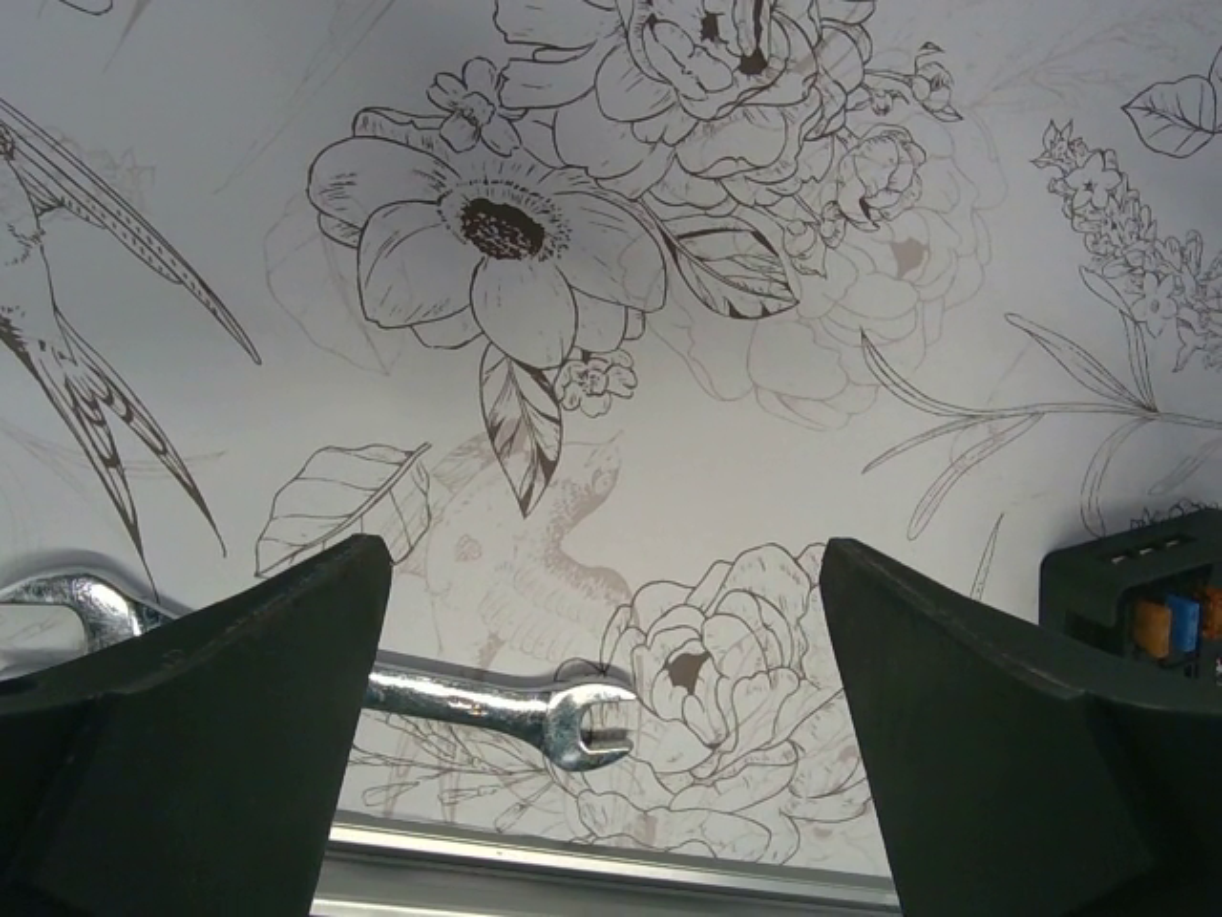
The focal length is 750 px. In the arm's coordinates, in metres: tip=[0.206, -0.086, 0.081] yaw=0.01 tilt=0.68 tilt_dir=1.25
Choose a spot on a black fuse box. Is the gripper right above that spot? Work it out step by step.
Black fuse box: at (1100, 583)
Where the gripper would land: (523, 461)
Offset right in the picture: about 0.199 m
Offset up in the picture: about -0.051 m
Picture right, in the arm's axes = (cos(yaw), sin(yaw)) = (cos(0.01), sin(0.01)) = (1.000, 0.010)
Picture up, in the arm's axes = (-sin(yaw), cos(yaw)) = (-0.010, 1.000)
Move = offset right * picture right + offset up * picture up = 0.199 * (1.000, 0.010) + (-0.051) * (-0.010, 1.000) = (0.200, -0.049) m
Target = tip + move = (0.206, -0.086) + (0.200, -0.049) = (0.406, -0.135) m
Length of the move = sqrt(0.200^2 + (-0.049)^2) = 0.206 m
Lined up (within 0.02 m)? 0.206 >= 0.02, so no
